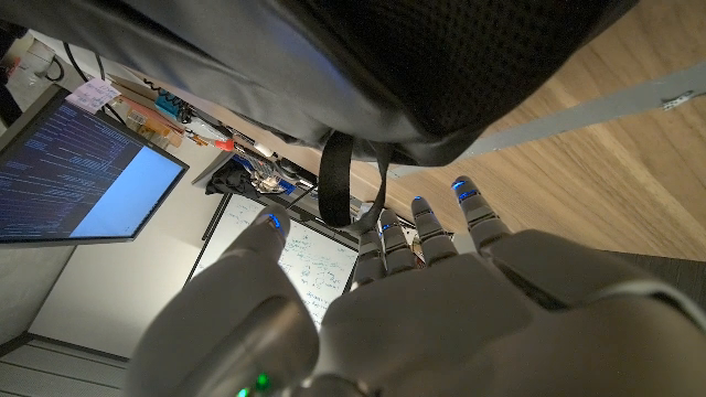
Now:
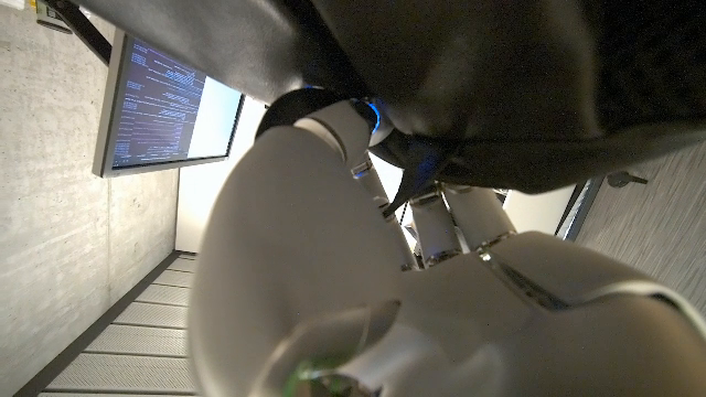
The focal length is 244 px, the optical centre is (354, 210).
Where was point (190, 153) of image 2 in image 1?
[75, 232]
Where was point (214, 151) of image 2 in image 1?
[115, 232]
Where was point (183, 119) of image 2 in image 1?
[79, 199]
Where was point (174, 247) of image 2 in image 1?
[28, 329]
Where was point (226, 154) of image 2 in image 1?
[132, 236]
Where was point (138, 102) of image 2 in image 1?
[15, 180]
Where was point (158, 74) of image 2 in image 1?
[59, 158]
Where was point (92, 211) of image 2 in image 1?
out of view
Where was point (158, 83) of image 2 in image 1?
[55, 166]
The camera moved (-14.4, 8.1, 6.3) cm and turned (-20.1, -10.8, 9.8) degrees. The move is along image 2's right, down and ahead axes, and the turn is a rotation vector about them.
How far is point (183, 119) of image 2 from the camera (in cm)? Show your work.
In image 1: (79, 199)
Lens distortion: small, but non-square pixels can throw off triangulation
Estimated depth ≈ 73.3 cm
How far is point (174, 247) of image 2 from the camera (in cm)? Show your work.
In image 1: (28, 329)
Lens distortion: small, but non-square pixels can throw off triangulation
Estimated depth ≈ 221.6 cm
